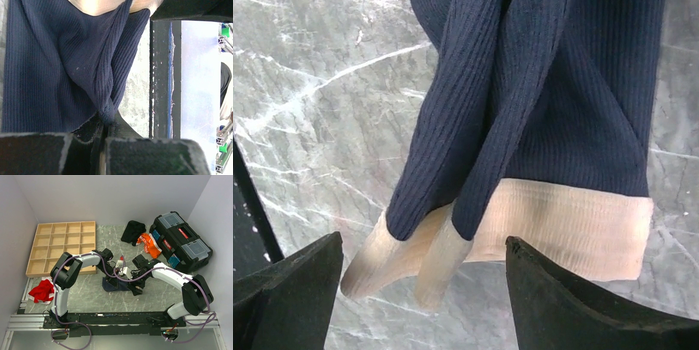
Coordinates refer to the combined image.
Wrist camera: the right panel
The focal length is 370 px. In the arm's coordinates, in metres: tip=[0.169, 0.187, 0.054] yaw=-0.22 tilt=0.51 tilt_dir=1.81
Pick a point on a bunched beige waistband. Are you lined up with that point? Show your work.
Bunched beige waistband: at (554, 226)
Going straight down, the gripper lands at: (420, 244)
Offset right in the picture ~ 0.053 m
Offset up in the picture ~ 0.003 m
Picture right, in the arm's axes = (cos(yaw), sin(yaw)) = (cos(-0.22), sin(-0.22)) = (0.976, -0.218)
Picture up, in the arm's axes = (-sin(yaw), cos(yaw)) = (0.218, 0.976)
Move = offset right * picture right + offset up * picture up = 0.053 * (0.976, -0.218) + 0.003 * (0.218, 0.976) = (0.052, -0.009) m
Goal = tip + move = (0.169, 0.187) + (0.052, -0.009) = (0.221, 0.178) m
Length of the move = sqrt(0.052**2 + (-0.009)**2) = 0.053 m
Lined up (within 0.02 m)? 0.053 >= 0.02, so no
